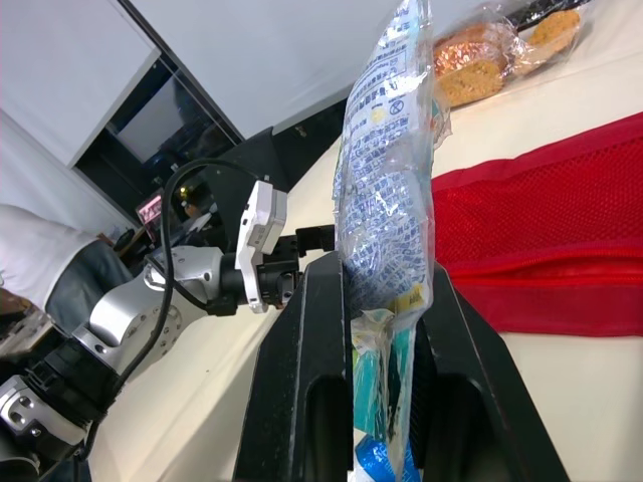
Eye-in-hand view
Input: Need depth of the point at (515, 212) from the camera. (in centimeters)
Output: 30.3
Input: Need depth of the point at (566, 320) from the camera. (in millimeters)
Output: 223
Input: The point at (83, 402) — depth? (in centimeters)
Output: 26.2
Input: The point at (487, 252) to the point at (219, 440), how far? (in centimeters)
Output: 29.8
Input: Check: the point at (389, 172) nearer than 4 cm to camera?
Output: no
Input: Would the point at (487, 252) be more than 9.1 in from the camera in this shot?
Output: yes
